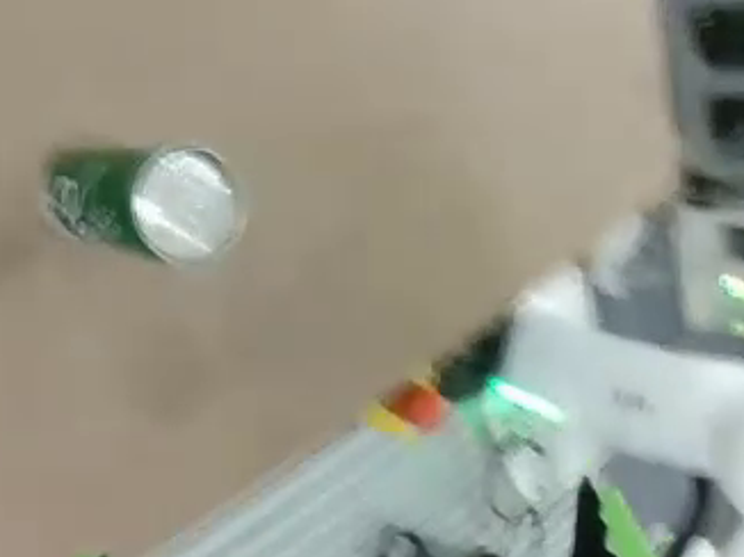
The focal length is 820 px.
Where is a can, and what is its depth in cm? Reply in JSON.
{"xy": [142, 202], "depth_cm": 33.9}
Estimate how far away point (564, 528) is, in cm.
106.8
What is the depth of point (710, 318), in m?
3.036
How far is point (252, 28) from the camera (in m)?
0.500
